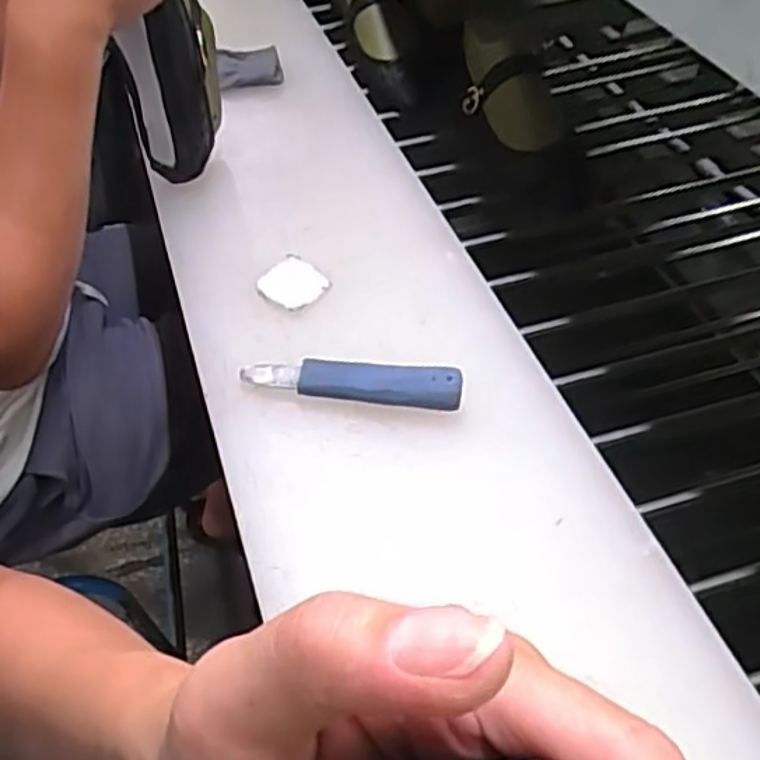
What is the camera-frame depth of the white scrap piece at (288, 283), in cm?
66.9
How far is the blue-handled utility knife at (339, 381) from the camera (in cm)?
58.3
